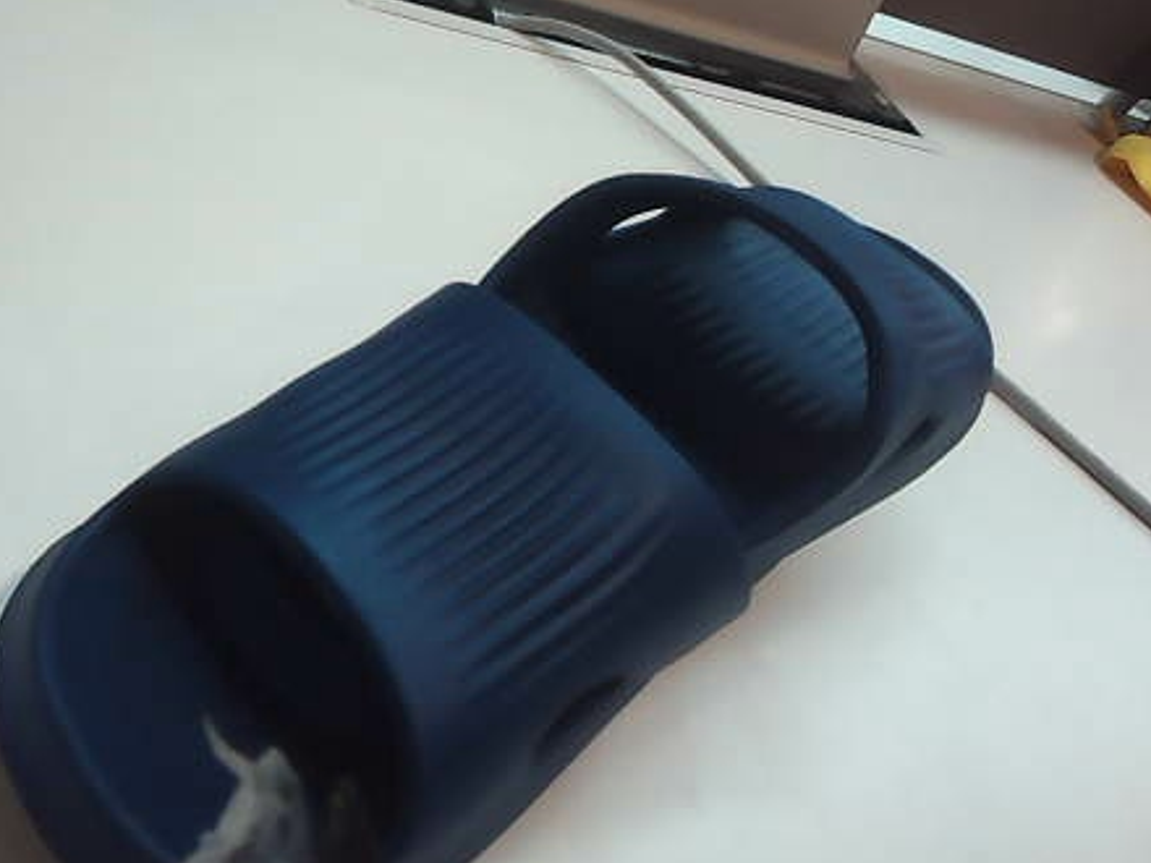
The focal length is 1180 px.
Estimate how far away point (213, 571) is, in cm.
25.4
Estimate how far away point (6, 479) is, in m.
0.288
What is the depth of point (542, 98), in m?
0.569
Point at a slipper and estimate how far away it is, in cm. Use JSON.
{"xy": [422, 568], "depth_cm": 23.8}
